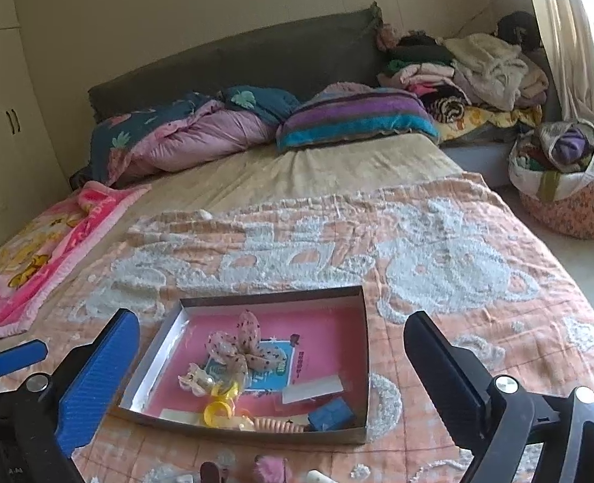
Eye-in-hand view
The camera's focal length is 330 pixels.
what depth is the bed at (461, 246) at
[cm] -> 54 cm.
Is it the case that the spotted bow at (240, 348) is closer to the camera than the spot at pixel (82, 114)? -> Yes.
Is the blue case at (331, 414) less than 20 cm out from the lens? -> No.
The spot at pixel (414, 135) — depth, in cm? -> 114 cm.
